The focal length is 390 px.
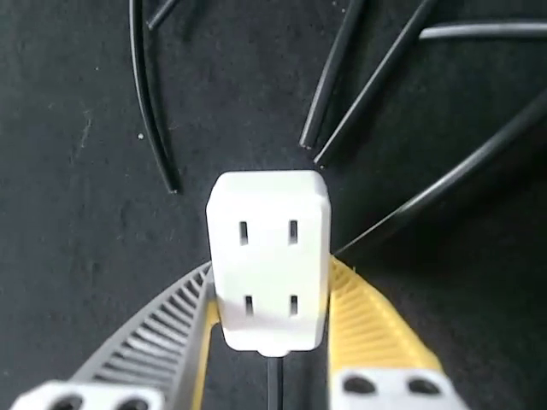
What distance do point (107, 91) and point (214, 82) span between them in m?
0.060

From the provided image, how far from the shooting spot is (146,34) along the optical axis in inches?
6.56

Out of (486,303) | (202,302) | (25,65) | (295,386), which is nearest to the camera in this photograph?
(202,302)

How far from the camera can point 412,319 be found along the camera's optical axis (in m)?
0.135

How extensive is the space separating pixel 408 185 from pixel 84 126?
15.4cm

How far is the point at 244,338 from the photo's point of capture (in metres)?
0.113

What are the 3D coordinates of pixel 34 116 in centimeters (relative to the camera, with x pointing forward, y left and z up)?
(21.0, 12.4, 4.5)

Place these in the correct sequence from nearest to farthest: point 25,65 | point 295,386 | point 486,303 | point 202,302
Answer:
point 202,302 → point 486,303 → point 295,386 → point 25,65

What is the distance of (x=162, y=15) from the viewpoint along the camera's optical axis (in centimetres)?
16.0

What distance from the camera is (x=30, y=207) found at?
0.732 ft

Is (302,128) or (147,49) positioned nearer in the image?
(302,128)

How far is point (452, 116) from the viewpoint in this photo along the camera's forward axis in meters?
0.120

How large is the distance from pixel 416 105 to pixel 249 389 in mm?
134

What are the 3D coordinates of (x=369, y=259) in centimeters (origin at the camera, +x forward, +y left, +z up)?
(13.8, -3.7, -2.1)

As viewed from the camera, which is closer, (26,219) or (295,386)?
(295,386)

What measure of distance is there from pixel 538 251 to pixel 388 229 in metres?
0.043

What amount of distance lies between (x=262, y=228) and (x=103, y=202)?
0.412 feet

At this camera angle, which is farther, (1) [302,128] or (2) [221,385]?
(2) [221,385]

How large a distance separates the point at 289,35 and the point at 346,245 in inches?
3.08

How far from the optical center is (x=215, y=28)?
151mm

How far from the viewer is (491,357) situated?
0.124 metres

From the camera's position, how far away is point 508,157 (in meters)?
0.114

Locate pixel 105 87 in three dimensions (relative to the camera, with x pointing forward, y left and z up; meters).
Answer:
(0.182, 0.074, 0.053)
